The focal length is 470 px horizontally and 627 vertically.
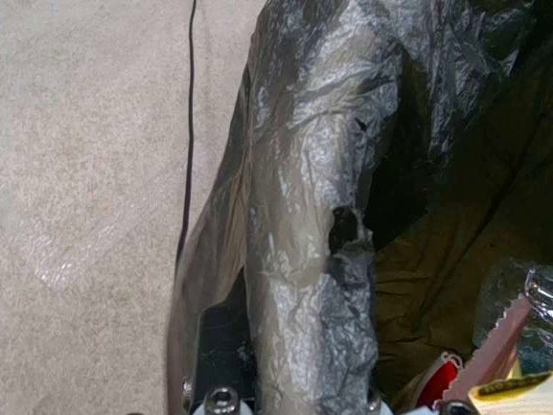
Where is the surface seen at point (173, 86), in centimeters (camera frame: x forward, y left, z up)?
(85.9, 19.0, 16.5)

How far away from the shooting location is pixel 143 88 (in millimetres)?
852

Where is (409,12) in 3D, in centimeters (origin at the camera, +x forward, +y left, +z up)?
(14.4, -3.8, 4.2)

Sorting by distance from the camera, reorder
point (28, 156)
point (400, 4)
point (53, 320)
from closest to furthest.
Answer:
point (400, 4) → point (53, 320) → point (28, 156)

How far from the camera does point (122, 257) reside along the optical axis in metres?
0.65

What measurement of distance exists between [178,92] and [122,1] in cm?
29.0

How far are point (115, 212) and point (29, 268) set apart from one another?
0.14m

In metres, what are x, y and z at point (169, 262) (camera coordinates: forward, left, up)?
(0.643, 0.152, -0.058)

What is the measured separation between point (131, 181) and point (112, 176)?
0.03 m

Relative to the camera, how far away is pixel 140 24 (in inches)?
37.98

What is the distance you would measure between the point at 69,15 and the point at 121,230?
1.643ft

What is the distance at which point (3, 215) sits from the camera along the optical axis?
675 millimetres

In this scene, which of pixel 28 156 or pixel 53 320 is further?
pixel 28 156

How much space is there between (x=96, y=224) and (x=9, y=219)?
0.14 m

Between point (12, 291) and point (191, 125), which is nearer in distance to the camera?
point (12, 291)

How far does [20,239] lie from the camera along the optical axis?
0.65 meters

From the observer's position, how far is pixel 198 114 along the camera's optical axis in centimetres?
81.8

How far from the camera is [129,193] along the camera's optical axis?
71.2cm

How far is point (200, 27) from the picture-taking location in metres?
0.96

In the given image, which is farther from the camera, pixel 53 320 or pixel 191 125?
pixel 191 125

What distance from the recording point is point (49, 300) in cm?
59.9

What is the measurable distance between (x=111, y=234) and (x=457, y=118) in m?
0.59

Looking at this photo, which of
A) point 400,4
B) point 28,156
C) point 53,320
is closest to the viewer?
point 400,4
